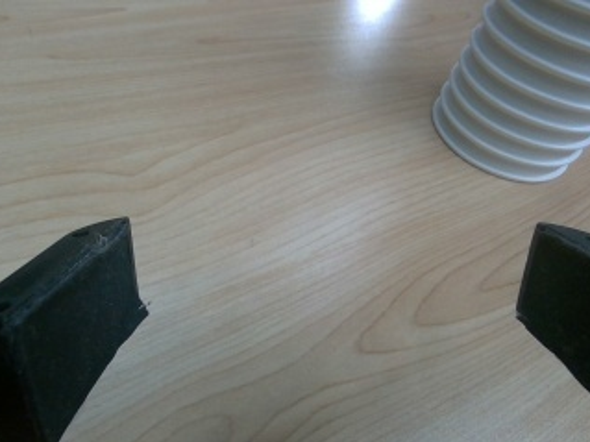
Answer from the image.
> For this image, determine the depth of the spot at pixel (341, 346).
15.3 cm
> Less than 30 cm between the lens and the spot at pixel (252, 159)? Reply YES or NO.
YES
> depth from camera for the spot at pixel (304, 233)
18.4 cm
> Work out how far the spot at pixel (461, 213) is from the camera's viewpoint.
20.7 cm
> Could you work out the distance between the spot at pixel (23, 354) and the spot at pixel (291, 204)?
14.4 cm
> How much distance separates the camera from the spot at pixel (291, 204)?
19.3 cm
